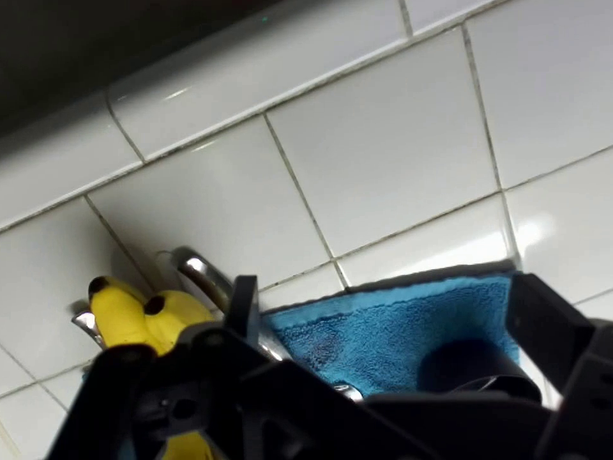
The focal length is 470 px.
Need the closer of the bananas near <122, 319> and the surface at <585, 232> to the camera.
bananas near <122, 319>
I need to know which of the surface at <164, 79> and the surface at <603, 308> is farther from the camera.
surface at <603, 308>
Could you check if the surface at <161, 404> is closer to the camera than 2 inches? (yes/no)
no
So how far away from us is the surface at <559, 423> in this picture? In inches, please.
3.1
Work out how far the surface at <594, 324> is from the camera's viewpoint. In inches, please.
5.0
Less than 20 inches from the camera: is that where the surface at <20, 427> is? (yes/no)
yes
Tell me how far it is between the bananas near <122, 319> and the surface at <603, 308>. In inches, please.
12.6
